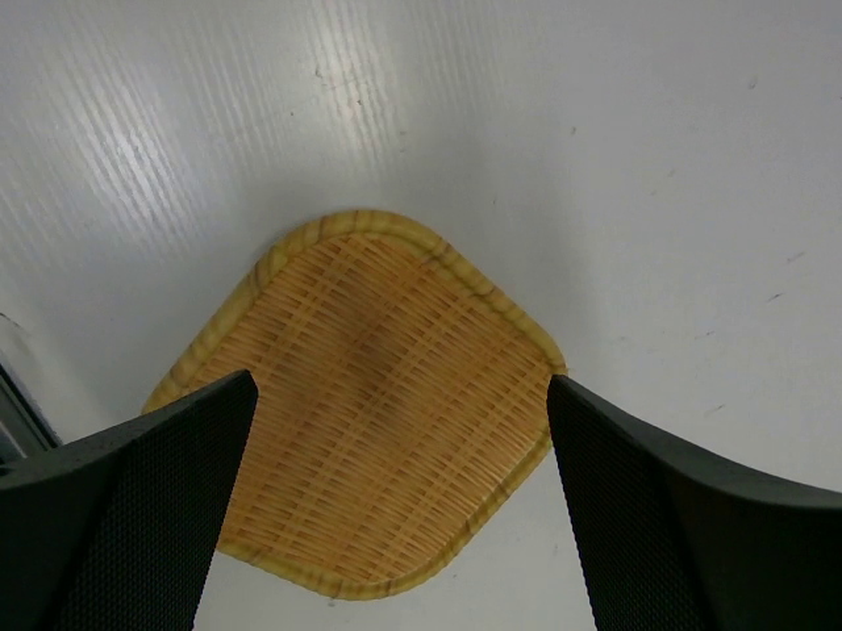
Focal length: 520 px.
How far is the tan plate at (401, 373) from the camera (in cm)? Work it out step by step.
True size ~ 19.8 cm
Opposite edges: (227, 553), (479, 272)
Size in pixels = sqrt((479 - 227)**2 + (553 - 272)**2) = 377 px
Distance from the camera = focal length * true size / size in pixels = 520 * 19.8 / 377 = 27.3 cm
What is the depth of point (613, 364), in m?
0.326
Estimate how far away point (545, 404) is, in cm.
30.0
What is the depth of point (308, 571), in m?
0.293
